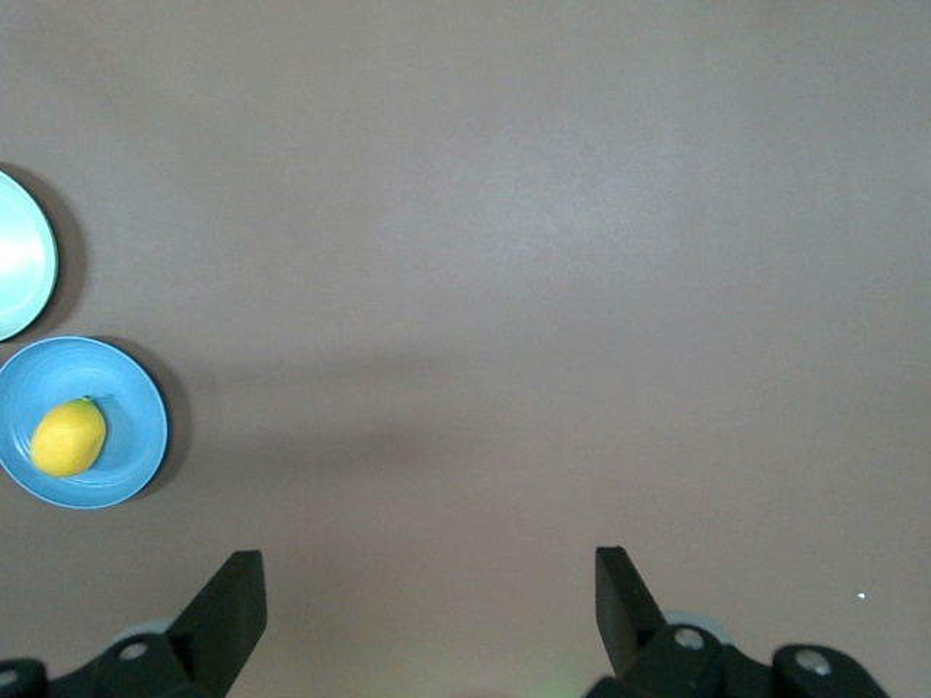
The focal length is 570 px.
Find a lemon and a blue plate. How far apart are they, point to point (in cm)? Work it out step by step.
Lemon: pixel (69, 435), depth: about 58.1 cm
Blue plate: pixel (60, 370), depth: about 62.4 cm
Offset in the image plane: about 7.8 cm
Depth offset = 62.4 - 58.1 = 4.3 cm
Straight-line distance = sqrt(offset in the image plane^2 + depth offset^2) = sqrt(7.8^2 + 4.3^2) = 8.9 cm
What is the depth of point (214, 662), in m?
0.119
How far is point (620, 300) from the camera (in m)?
0.628
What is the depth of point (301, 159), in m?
0.605
